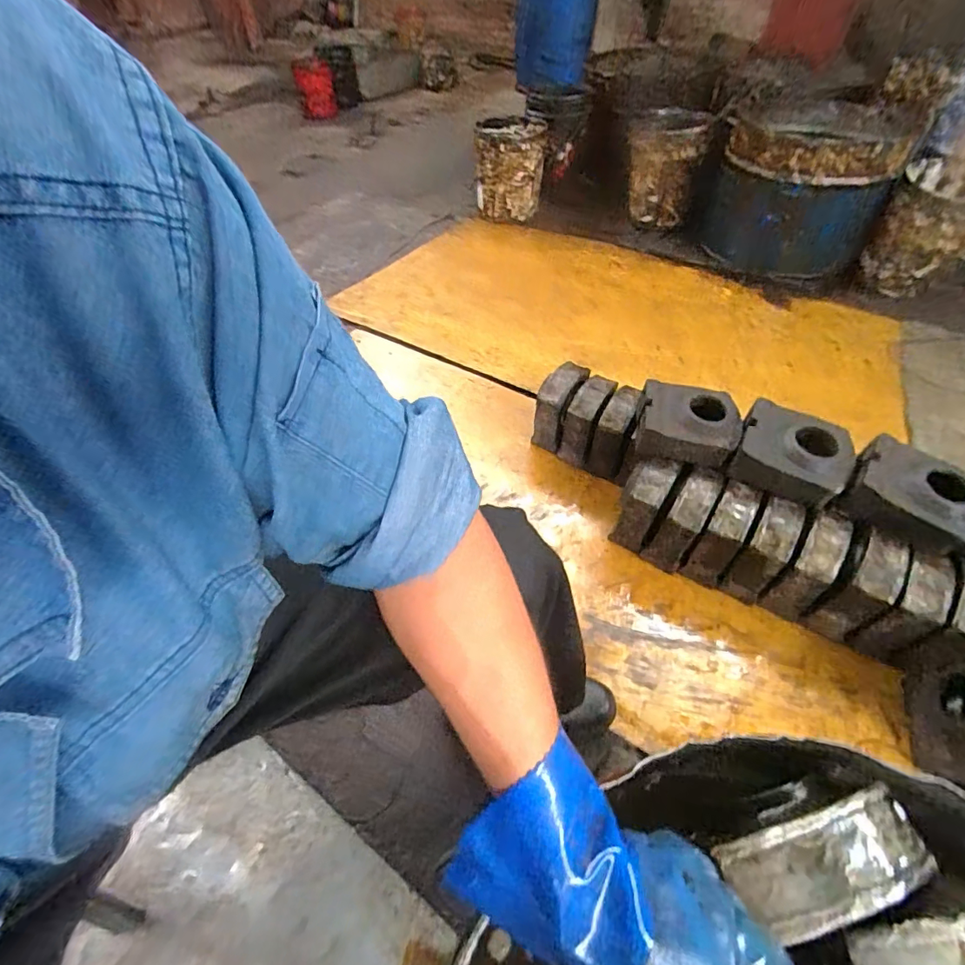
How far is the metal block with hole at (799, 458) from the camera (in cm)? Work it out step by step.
Edges: (741, 437), (850, 476)
Actual size ≈ 21.7 cm
Apparent size = √((850 - 741)² + (476 - 437)²) = 116 px
Focal length ≈ 480 px
Depth = focal length · actual size / apparent size = 480 · 21.7 / 116 = 89.8 cm
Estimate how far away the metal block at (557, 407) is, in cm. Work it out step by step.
Edges: (572, 362), (536, 446)
Actual size ≈ 22.5 cm
Apparent size = √((572 - 536)² + (446 - 362)²) = 91 px
Depth = focal length · actual size / apparent size = 480 · 22.5 / 91 = 118.7 cm
